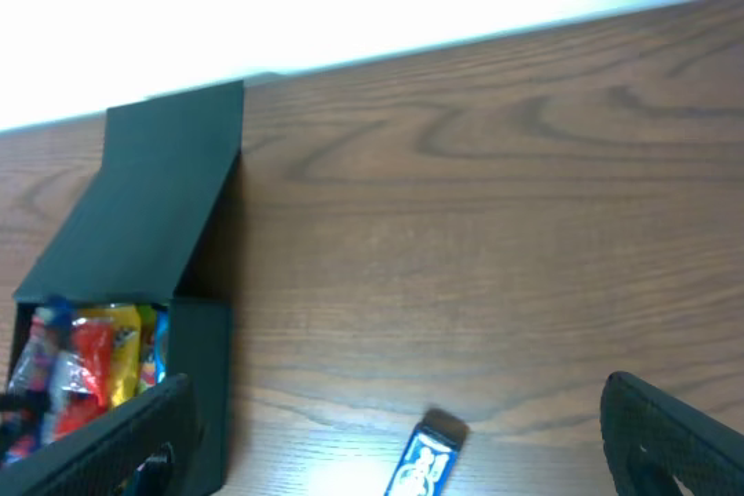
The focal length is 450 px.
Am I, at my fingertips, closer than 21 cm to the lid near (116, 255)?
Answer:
No
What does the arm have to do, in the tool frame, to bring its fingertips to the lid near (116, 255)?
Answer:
27.2 cm to the left, then 11.7 cm down, then 31.6 cm forward
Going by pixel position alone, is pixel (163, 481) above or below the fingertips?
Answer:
Below
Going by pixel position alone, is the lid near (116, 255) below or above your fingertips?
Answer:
Above
